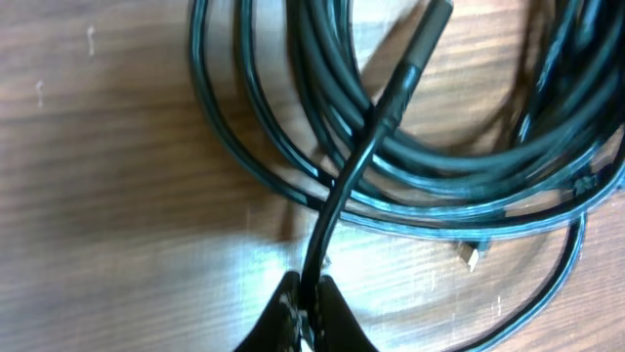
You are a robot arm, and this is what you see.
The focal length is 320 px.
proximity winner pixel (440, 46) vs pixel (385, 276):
pixel (440, 46)
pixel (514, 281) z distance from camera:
5 inches
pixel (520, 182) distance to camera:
4 inches
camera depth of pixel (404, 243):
5 inches
